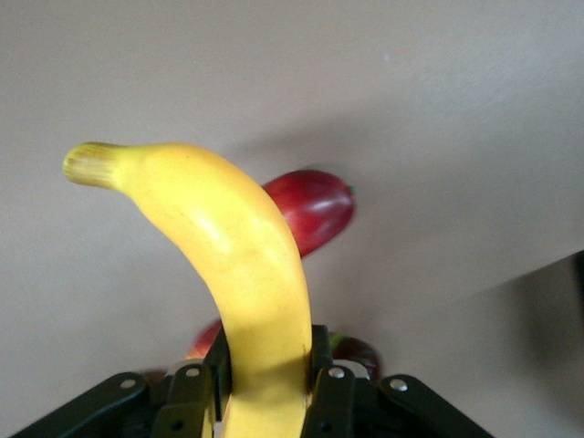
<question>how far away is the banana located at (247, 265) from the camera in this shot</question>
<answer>About 0.124 m</answer>
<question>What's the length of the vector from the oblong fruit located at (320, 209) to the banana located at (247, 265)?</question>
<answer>About 0.142 m</answer>
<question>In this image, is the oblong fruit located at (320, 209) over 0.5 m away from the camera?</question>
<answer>No</answer>
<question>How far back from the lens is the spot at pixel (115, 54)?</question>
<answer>About 0.289 m</answer>
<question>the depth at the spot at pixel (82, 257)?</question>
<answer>About 0.315 m</answer>
